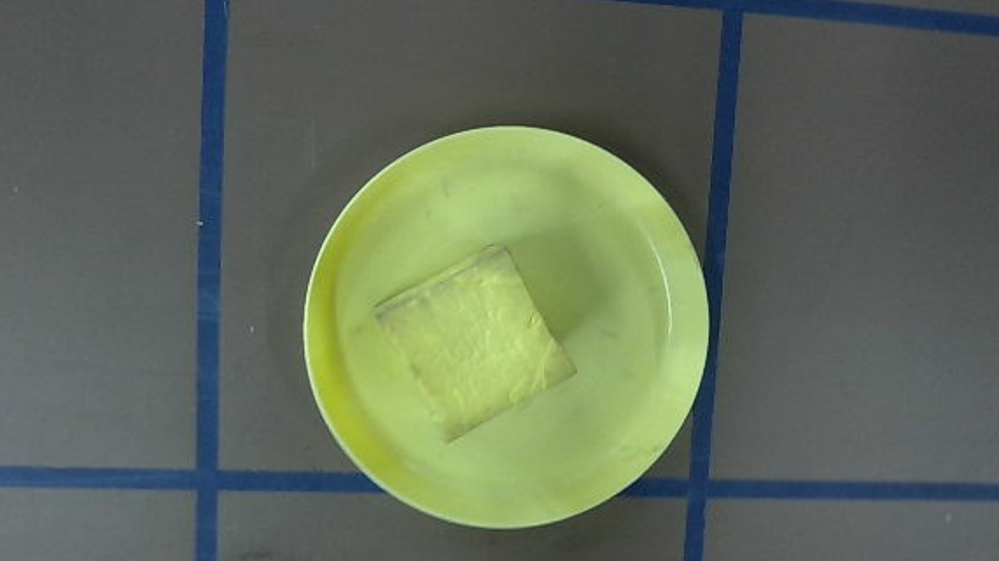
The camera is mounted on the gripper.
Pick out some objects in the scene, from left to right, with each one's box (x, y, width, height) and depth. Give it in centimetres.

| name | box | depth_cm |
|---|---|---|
| yellow plate | [304, 128, 405, 400] | 38.6 |
| yellow square block | [376, 246, 200, 194] | 38.2 |

